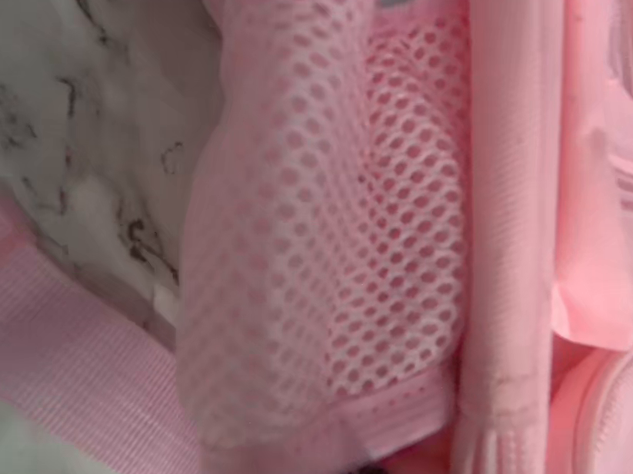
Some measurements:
[request] What depth would a depth sensor at the camera report for the loose strap at (41, 323)?
[reply] 0.11 m
[request] In this photo, does point (405, 323) lie less than 0.03 m from the point the shot was taken from? (Y/N)
[reply] N
[request] Point (481, 321) closer than 0.18 m to the lens? (Y/N)
[reply] Y
[request] So how far away from us is point (112, 104) in this picture?
[reply] 0.12 m
